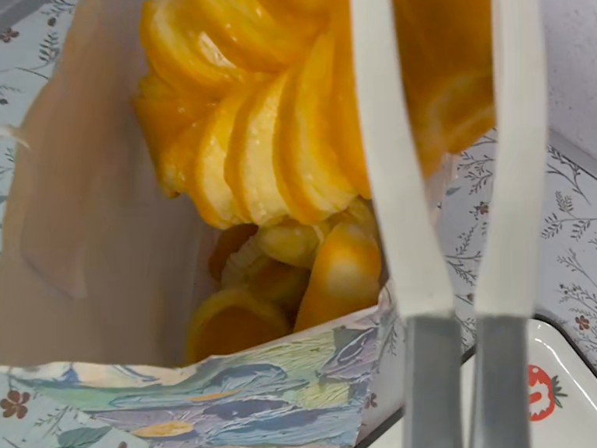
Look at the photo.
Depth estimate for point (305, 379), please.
22.2 cm

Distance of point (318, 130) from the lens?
15.6 cm

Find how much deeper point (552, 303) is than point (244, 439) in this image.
14.4 cm

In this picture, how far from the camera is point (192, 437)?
29.3 cm

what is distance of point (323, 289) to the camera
29.9 cm

